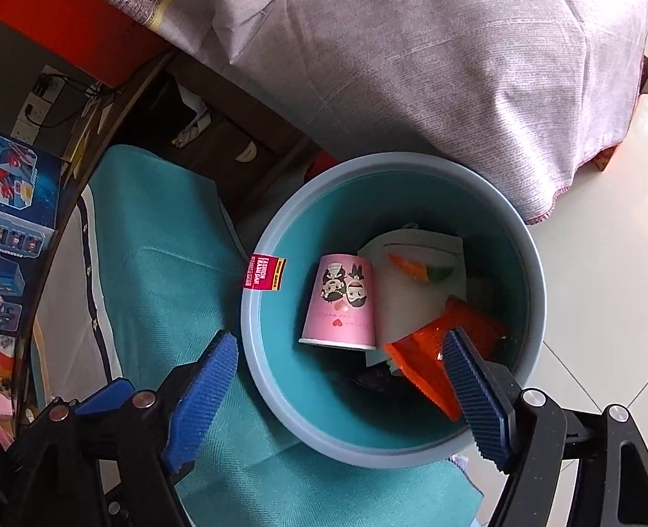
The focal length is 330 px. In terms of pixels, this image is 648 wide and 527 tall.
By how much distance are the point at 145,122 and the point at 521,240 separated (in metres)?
0.759

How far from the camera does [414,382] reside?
0.228 meters

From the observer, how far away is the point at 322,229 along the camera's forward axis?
30.7 cm

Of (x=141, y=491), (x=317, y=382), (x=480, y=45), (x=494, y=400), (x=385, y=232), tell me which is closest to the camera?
(x=141, y=491)

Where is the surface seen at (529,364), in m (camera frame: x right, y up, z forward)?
(0.123, -0.063, 0.161)

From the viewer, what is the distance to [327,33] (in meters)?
0.241

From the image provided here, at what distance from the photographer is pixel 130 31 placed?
34.7 centimetres

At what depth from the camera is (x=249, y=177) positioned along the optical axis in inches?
25.80

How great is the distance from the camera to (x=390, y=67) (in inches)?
8.40

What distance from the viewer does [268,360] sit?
0.264 metres

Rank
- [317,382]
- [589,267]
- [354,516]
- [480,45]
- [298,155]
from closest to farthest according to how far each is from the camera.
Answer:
[480,45] < [354,516] < [317,382] < [589,267] < [298,155]

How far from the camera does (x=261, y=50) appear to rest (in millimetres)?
306

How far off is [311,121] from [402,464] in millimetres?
325

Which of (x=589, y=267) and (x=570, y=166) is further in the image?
(x=589, y=267)

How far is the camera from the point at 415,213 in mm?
309

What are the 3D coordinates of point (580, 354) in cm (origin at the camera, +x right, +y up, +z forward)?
(47.2, -17.7, 44.8)

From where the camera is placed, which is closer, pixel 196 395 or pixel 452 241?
pixel 196 395

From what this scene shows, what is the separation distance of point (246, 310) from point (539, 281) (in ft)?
0.736

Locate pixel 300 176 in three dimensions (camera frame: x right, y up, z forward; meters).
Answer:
(-0.057, 0.207, 0.753)

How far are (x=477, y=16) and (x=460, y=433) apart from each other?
0.296m

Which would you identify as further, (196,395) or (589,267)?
(589,267)

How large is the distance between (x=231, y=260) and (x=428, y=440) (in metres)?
0.329

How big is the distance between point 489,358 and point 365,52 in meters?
0.264
